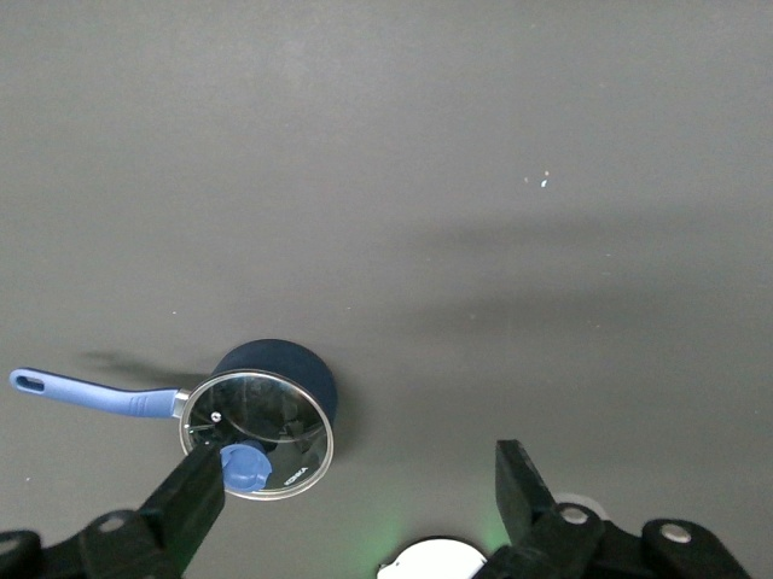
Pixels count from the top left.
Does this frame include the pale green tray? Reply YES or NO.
NO
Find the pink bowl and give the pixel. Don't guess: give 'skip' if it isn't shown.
skip
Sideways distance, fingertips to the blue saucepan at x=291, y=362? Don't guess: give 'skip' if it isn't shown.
left: 0.103 m
